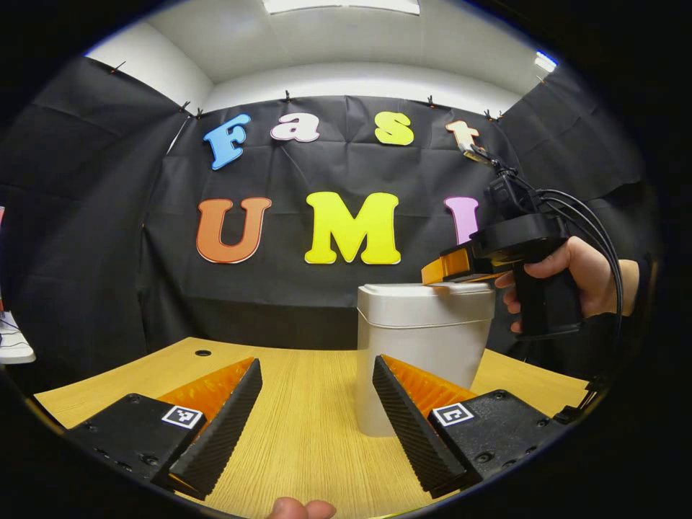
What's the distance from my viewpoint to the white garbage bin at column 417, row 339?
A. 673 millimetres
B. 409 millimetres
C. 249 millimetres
C
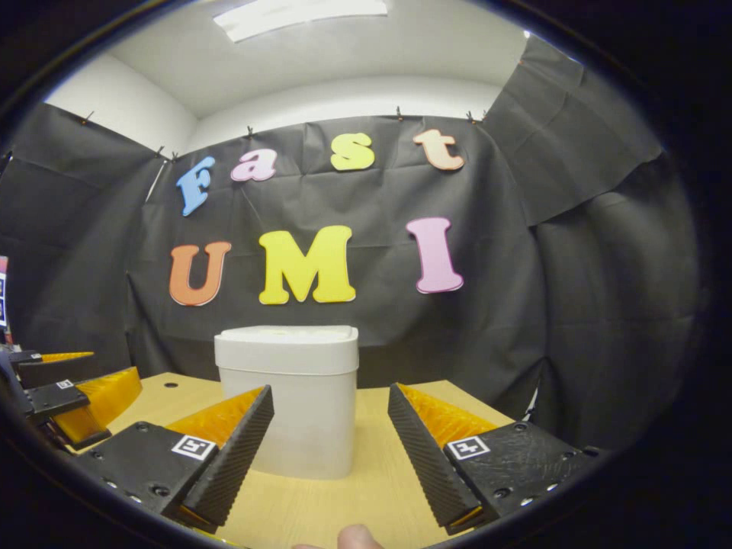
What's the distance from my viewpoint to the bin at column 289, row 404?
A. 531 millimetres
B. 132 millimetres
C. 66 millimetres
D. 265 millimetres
D
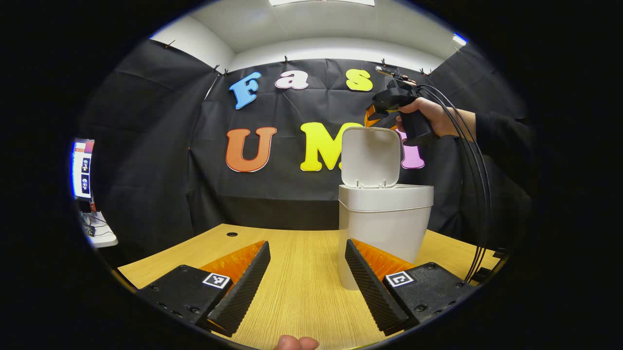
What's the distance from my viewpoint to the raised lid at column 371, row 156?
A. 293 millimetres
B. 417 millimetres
B
